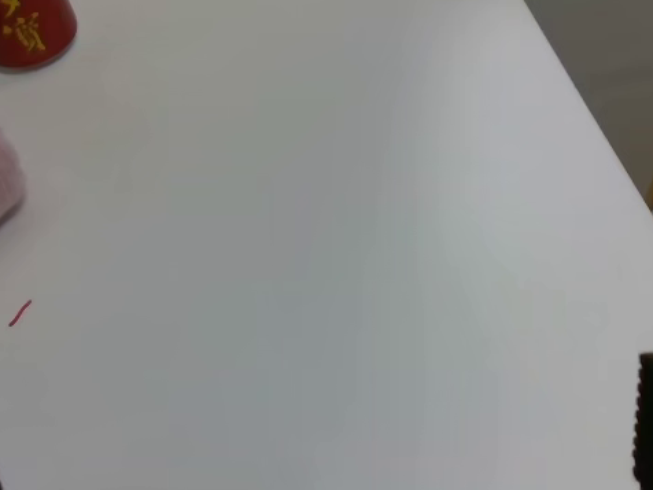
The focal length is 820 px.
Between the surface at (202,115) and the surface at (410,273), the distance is 153 mm.
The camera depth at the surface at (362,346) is 349 mm.
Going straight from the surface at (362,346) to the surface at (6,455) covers 150 mm.
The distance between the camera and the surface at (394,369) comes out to 341 mm.
